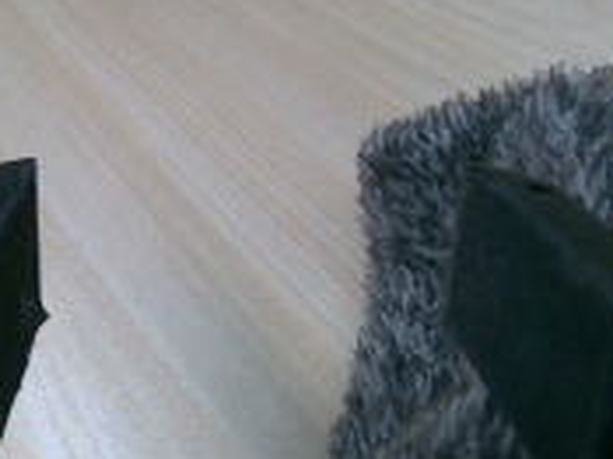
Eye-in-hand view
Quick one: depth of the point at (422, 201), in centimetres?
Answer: It's about 14.7 cm away.
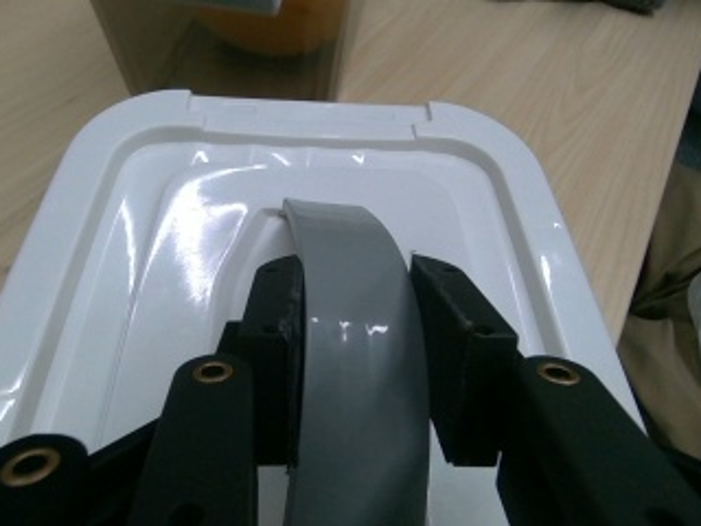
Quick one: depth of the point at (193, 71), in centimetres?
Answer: It's about 25.2 cm away.
